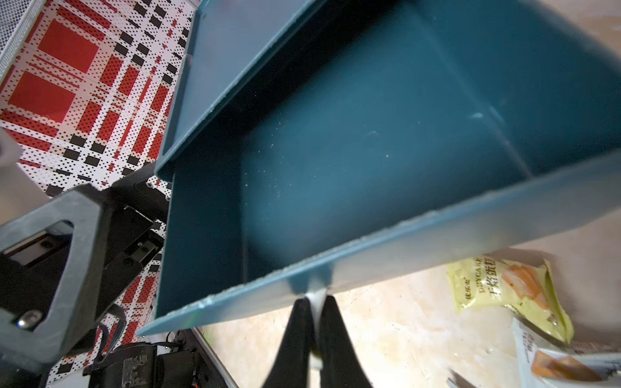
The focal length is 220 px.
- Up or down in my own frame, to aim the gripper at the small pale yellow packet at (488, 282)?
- The gripper should go down.
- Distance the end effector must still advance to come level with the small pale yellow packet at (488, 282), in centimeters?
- Estimated 6.6 cm.
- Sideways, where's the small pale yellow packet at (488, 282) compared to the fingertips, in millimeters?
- I'd say 143 mm to the right.
